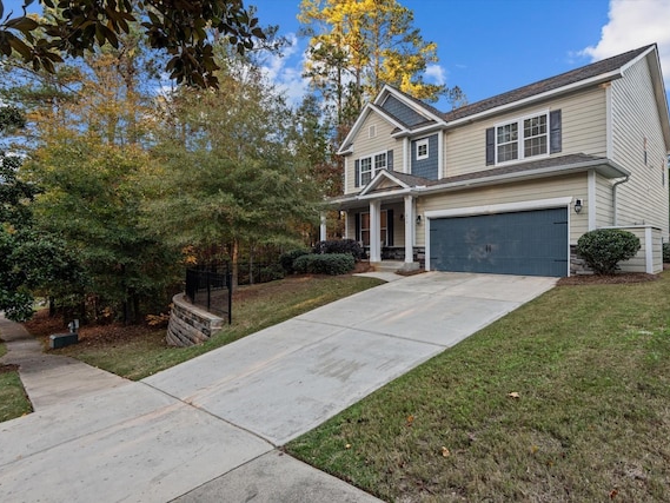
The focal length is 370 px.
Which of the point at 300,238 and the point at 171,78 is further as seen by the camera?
the point at 300,238

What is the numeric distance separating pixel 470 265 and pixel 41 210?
495 inches

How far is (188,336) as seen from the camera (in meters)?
8.26

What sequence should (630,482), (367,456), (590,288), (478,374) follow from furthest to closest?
1. (590,288)
2. (478,374)
3. (367,456)
4. (630,482)

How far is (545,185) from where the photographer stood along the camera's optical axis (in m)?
10.0

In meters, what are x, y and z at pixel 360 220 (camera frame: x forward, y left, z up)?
(16.88, -1.20, 1.40)

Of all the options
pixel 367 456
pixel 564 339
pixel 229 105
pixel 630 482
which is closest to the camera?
pixel 630 482

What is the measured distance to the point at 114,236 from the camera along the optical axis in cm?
1027

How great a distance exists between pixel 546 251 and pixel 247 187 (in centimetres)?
823

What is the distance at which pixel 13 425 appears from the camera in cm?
404

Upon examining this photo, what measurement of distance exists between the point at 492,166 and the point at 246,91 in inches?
326

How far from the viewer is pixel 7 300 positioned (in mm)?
6538

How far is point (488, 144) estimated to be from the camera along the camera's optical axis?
497 inches

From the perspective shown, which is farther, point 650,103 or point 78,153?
point 650,103

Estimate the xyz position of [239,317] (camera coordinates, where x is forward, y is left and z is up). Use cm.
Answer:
(814, 209, -145)

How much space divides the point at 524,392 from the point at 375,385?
1.53m

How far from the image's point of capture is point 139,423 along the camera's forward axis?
386cm

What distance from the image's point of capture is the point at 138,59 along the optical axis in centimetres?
1834

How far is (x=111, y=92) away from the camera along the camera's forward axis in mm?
17099

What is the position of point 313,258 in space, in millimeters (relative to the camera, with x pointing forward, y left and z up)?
(13113, 744, -252)

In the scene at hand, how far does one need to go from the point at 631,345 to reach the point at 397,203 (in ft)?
37.5

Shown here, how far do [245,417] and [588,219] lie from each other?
9524 millimetres

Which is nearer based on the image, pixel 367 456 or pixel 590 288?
pixel 367 456
